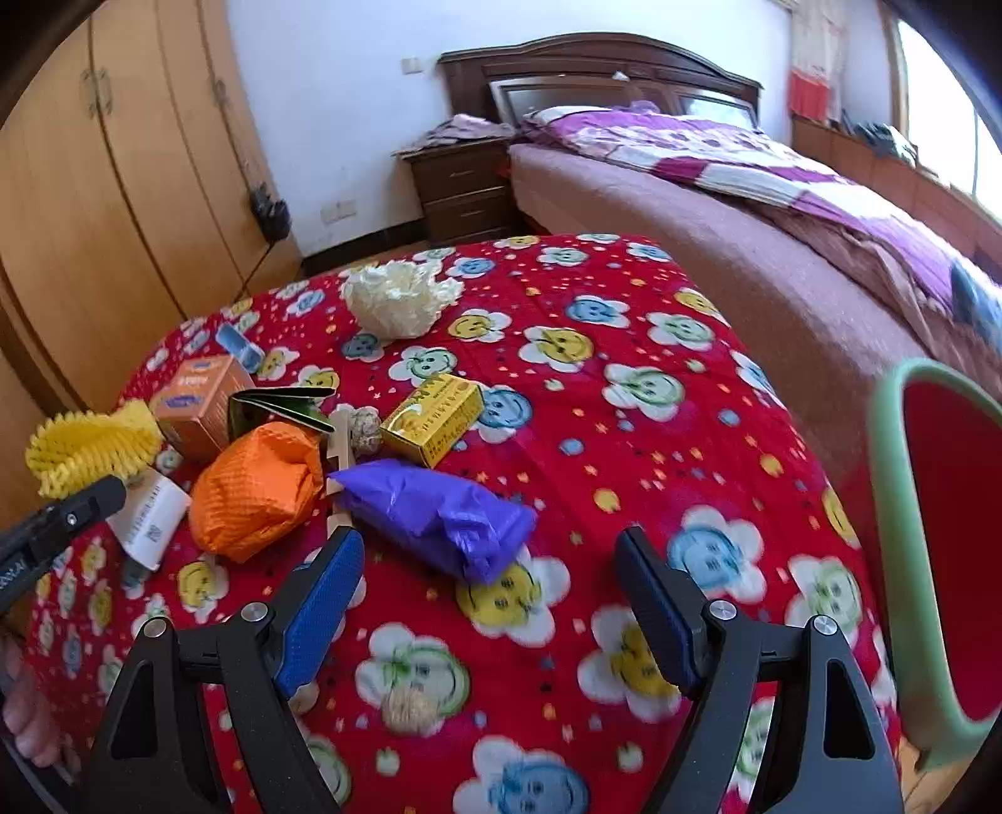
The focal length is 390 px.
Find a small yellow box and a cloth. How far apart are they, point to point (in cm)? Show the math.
Small yellow box: pixel (439, 411), depth ≈ 16.2 cm
Cloth: pixel (627, 405), depth ≈ 16.6 cm
Gap in the image plane ≈ 8.2 cm
Depth gap = 16.6 - 16.2 = 0.4 cm
Distance = √(gap in the image plane² + depth gap²) = √(8.2² + 0.4²) = 8.2 cm
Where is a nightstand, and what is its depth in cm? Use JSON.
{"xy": [464, 193], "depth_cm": 140.5}
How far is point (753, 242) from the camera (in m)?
0.524
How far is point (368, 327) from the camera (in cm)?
22.5
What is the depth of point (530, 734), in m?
0.088
